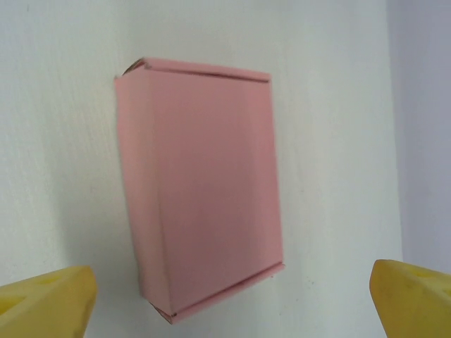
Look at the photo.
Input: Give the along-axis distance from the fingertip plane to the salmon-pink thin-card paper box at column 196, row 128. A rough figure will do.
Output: 9 cm
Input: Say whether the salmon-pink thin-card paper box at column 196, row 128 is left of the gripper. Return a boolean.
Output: true
